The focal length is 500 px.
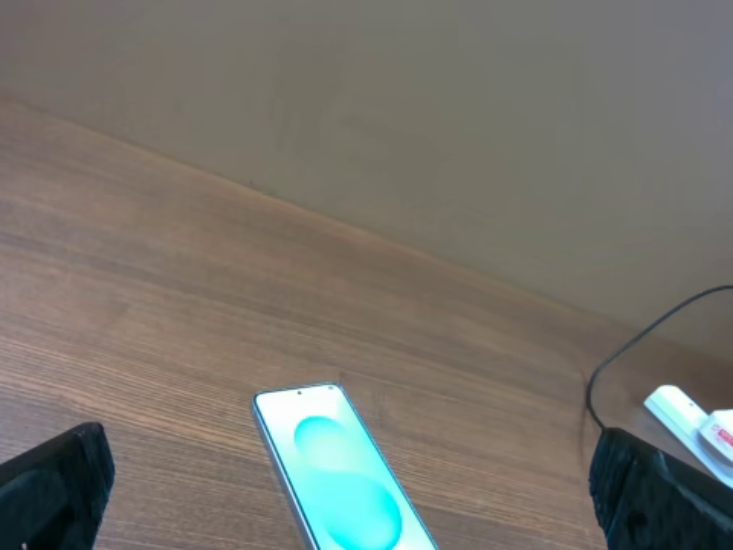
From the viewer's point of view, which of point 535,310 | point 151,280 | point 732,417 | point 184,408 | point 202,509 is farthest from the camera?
point 535,310

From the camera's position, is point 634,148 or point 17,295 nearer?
point 17,295

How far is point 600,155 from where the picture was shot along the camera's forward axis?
1.970 feet

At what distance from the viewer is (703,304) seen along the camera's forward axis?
0.720 meters

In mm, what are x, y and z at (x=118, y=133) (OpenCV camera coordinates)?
(-287, -163, 566)

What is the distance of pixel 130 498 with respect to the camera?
24.3 cm

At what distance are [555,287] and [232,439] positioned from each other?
1.749 feet

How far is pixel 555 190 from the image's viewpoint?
0.622 m

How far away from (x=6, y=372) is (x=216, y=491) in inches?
5.35

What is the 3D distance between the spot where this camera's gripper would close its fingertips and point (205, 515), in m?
0.197

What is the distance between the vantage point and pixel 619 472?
8.8 centimetres

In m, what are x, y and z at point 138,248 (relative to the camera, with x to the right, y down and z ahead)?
(-0.194, -0.023, 0.416)

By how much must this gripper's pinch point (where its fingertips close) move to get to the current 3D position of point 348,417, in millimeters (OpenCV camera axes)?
(-10, 64, 244)

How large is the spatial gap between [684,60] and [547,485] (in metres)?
0.486

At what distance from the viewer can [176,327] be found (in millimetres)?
355

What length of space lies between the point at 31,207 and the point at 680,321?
2.699 ft

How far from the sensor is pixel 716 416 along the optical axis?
1.571 feet

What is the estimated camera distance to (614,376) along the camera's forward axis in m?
0.577

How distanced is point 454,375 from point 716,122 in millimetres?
454

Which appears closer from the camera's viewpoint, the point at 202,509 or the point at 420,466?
the point at 202,509

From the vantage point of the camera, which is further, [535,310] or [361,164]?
[535,310]

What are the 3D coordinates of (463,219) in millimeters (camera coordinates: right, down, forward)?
(124, -71, 637)

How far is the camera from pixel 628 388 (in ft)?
1.853

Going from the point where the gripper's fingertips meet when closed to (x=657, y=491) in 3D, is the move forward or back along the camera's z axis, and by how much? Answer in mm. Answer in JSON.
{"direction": "back", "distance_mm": 18}

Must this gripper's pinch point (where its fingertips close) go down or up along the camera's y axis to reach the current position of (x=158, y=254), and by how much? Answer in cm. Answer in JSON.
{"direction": "up", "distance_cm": 5.2}

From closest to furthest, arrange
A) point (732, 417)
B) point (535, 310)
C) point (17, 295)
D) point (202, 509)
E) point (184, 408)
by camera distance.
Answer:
point (202, 509)
point (184, 408)
point (17, 295)
point (732, 417)
point (535, 310)

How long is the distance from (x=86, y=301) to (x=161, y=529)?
17.6 cm
